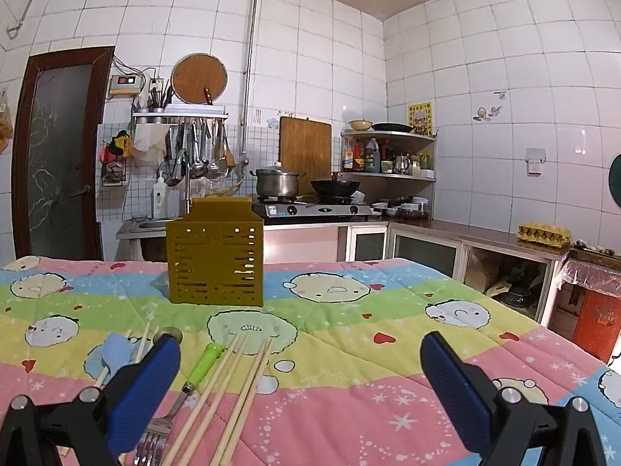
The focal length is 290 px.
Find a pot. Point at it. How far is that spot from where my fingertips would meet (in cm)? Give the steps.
Where the fingertips would meet: at (301, 328), depth ≈ 12.9 cm
Pot: at (275, 180), depth ≈ 154.6 cm
Ahead = object depth - fingertip depth = 154.6 - 12.9 = 141.7 cm
Right of the fingertips ≈ -12.8 cm
Down from the fingertips ≈ -40.5 cm
Straight-line distance = √(ahead² + right² + down²) = √(141.7² + (-12.8)² + (-40.5)²) = 147.9 cm
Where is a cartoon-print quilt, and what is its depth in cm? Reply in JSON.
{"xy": [351, 457], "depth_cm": 16.1}
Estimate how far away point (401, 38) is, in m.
2.023
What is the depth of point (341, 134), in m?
2.156
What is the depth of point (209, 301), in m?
0.432
